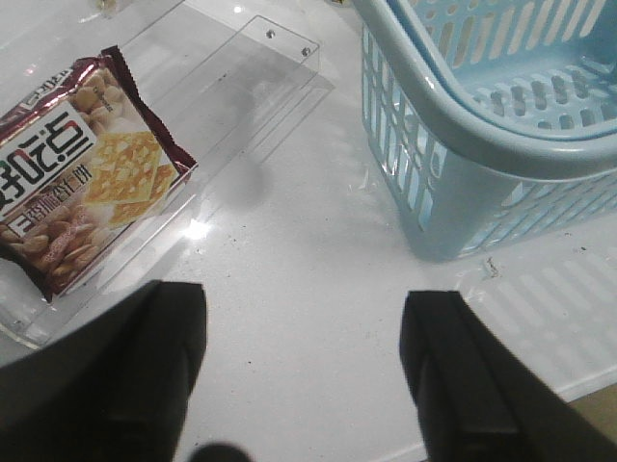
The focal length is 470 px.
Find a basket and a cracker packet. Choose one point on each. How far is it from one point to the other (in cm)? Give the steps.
Basket: pixel (489, 95), depth ≈ 45.0 cm
Cracker packet: pixel (91, 163), depth ≈ 32.1 cm
Offset across the image ≈ 32.7 cm
Depth offset = 45.0 − 32.1 = 12.9 cm
Total distance = √(offset across the image² + depth offset²) = √(32.7² + 12.9²) = 35.2 cm
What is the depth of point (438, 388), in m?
0.084
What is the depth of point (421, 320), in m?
0.099
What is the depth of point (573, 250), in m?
0.376
